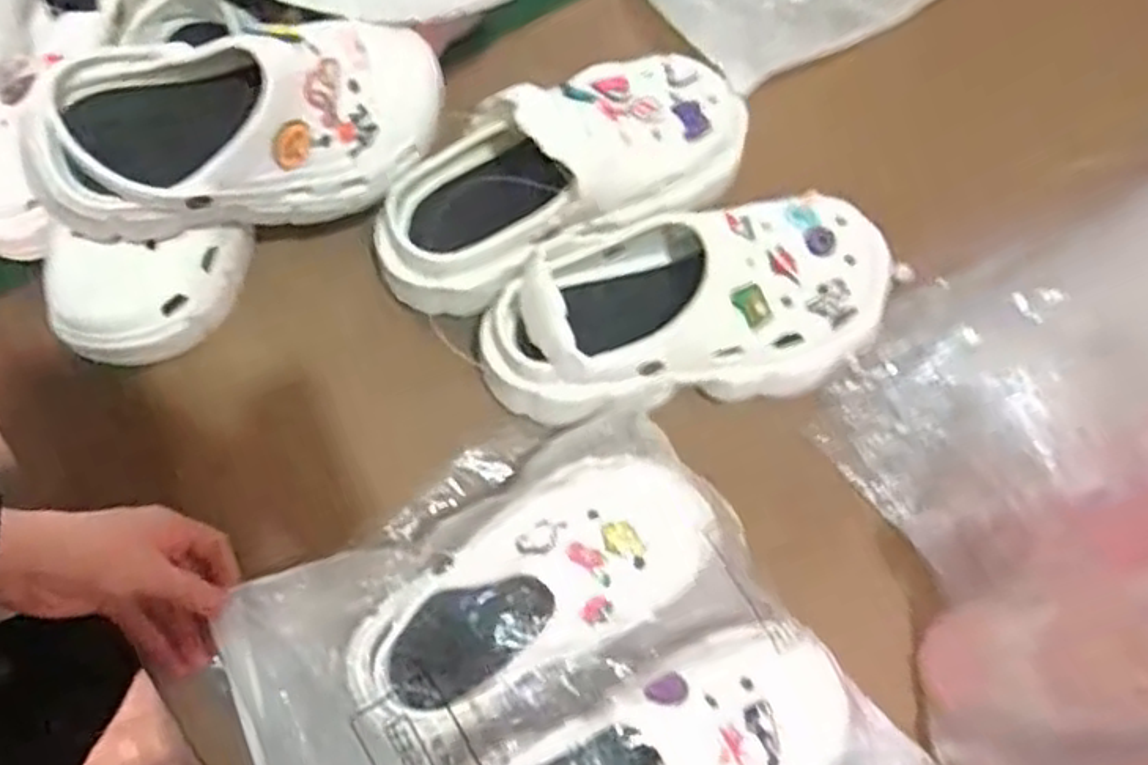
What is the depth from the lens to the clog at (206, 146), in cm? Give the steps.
Edge pixels: (24, 162), (443, 108)
Real size across the line of sight ~ 25.2 cm
Apparent size = sqrt((443 - 24)**2 + (162 - 108)**2) = 422 px
Focal length ~ 930 px
Distance = focal length * real size / apparent size = 930 * 25.2 / 422 = 55.5 cm
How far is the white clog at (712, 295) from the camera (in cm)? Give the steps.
Edge pixels: (476, 345), (895, 282)
Real size across the line of sight ~ 27.9 cm
Apparent size = sqrt((895 - 476)**2 + (345 - 282)**2) = 424 px
Distance = focal length * real size / apparent size = 930 * 27.9 / 424 = 61.2 cm
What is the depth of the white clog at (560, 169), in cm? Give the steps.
Edge pixels: (376, 261), (736, 91)
Real size across the line of sight ~ 26.2 cm
Apparent size = sqrt((736 - 376)**2 + (261 - 91)**2) = 398 px
Distance = focal length * real size / apparent size = 930 * 26.2 / 398 = 61.2 cm
